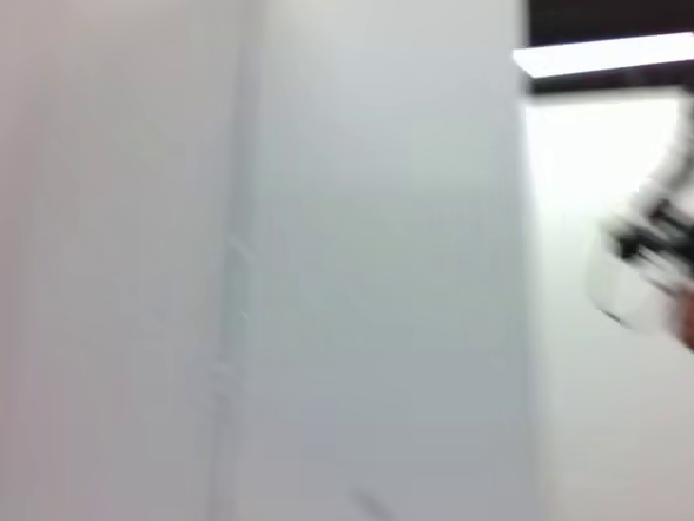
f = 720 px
Does the camera see the surface at column 666, row 472 at a greater distance than the surface at column 475, row 268? (Y/N) Answer: Y
The surface at column 562, row 24 and the surface at column 322, row 119: which is further from the camera? Tell me briefly. Answer: The surface at column 562, row 24 is the more distant one.
Compared with the surface at column 635, row 85, is the surface at column 259, row 72 closer to the camera? (Y/N) Answer: Y
What's the distance to the surface at column 603, row 483 from the camera position, in feet? Tell me briefly. Answer: About 4.4 ft.
